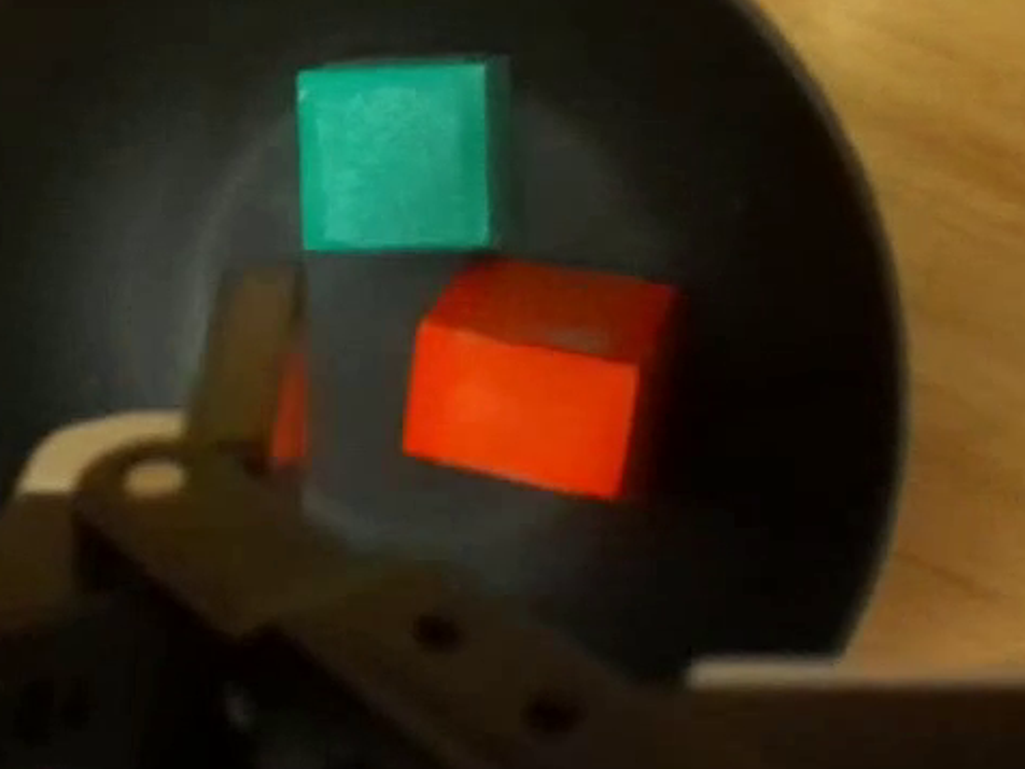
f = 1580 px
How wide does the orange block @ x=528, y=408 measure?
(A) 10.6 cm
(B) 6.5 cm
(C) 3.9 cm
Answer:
(C) 3.9 cm
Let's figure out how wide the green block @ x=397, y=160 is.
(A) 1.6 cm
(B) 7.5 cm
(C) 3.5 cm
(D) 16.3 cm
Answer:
(C) 3.5 cm
